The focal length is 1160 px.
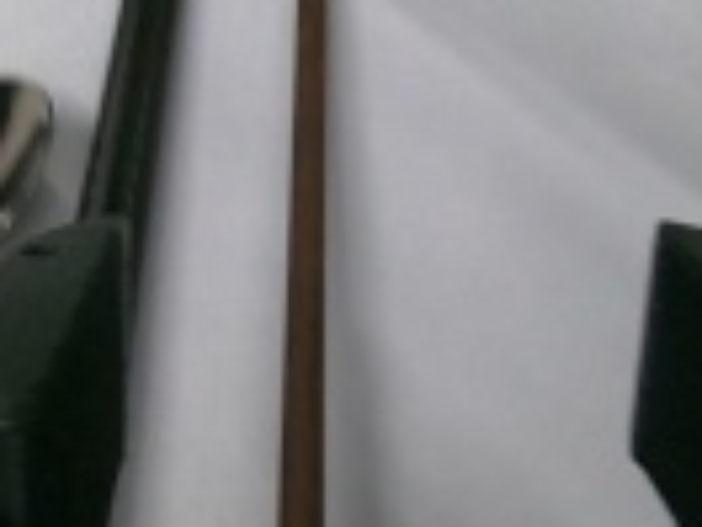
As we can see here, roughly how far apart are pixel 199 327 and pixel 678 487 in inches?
3.45

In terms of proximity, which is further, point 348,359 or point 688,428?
point 348,359

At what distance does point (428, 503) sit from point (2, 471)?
0.308ft

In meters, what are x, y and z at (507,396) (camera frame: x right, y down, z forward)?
(0.021, 0.018, 0.162)

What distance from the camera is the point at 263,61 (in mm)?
191

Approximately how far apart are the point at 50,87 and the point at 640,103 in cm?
9.6

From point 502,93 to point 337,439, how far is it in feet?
0.20

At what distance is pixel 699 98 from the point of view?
0.18m

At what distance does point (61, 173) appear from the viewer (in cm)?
18.4

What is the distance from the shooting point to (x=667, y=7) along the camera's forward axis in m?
0.19

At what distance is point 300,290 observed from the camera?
166 millimetres

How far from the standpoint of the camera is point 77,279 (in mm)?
89

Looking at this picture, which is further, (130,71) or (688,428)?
(130,71)

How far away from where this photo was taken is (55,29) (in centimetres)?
19.7

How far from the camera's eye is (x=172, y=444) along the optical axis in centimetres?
16.2

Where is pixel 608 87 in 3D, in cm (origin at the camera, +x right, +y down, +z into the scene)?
(4.0, -2.8, 18.5)

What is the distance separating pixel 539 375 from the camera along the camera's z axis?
16.3 cm

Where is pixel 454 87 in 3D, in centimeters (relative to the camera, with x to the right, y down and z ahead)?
(1.6, -2.8, 18.6)

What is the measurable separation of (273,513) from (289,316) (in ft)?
0.09

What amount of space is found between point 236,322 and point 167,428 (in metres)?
0.02
